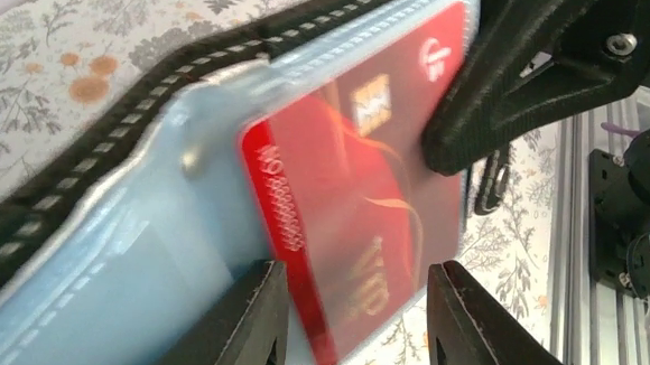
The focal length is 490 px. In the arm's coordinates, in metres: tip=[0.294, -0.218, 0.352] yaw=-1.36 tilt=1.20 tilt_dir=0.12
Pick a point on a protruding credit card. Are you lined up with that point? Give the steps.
Protruding credit card: at (354, 180)
Where the gripper would land, going straight down: (345, 311)
Gap right in the picture ~ -0.004 m
Gap up in the picture ~ 0.014 m
Picture right, in the arm's axes = (cos(yaw), sin(yaw)) = (cos(-1.36), sin(-1.36)) = (0.209, -0.978)
Picture up, in the arm's axes = (-sin(yaw), cos(yaw)) = (0.978, 0.209)
Move = gap right * picture right + gap up * picture up = -0.004 * (0.209, -0.978) + 0.014 * (0.978, 0.209) = (0.013, 0.007) m
Goal = tip + move = (0.294, -0.218) + (0.013, 0.007) = (0.307, -0.211) m
Distance to move = sqrt(0.013**2 + 0.007**2) = 0.015 m
Lined up (within 0.02 m)? 0.015 < 0.02, so yes
